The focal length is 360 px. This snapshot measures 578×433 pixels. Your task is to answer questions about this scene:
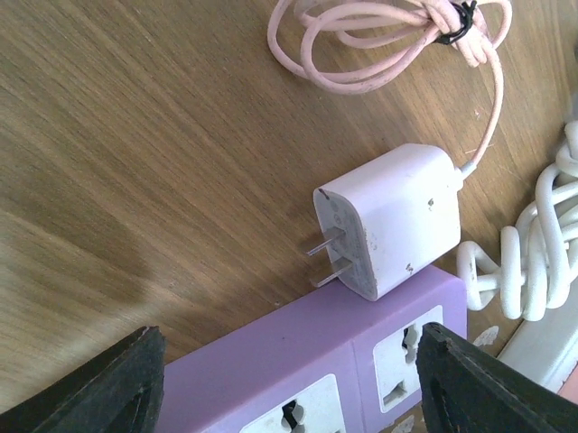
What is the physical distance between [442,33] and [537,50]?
0.096m

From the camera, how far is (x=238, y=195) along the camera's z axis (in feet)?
0.374

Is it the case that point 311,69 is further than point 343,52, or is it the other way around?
point 343,52

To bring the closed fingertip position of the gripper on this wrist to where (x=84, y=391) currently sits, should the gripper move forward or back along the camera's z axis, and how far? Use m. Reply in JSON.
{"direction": "back", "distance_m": 0.034}

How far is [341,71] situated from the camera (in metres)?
0.121

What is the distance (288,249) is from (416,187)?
0.159ft

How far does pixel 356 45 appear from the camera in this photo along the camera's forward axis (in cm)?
11.6

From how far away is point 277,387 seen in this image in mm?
101

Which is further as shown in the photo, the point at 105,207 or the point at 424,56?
the point at 424,56

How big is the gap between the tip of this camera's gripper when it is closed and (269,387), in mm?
16

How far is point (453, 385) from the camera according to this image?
74 millimetres

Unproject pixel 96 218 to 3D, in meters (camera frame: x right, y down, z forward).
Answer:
(-0.052, 0.000, 0.096)

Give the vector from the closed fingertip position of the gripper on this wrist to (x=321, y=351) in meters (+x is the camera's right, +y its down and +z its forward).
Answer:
(0.010, 0.006, 0.014)

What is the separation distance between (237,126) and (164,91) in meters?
0.023

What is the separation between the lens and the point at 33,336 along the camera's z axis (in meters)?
0.095

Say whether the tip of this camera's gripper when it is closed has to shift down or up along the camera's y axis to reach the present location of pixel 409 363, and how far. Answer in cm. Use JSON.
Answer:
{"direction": "down", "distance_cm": 1.9}

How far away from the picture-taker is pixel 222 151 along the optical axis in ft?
0.353

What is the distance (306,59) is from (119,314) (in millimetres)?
90

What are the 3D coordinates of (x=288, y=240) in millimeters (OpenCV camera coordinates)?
(0, 7, 127)

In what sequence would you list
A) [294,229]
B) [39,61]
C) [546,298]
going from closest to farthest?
[39,61] → [294,229] → [546,298]

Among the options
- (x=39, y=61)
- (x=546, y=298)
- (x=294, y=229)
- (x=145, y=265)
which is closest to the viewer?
(x=39, y=61)

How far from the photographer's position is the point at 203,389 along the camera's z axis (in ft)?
0.340

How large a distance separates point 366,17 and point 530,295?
0.147 m

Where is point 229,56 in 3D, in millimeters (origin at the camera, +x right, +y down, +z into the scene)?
(-17, -47, 102)

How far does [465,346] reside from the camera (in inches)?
2.99

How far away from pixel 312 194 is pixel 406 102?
54mm
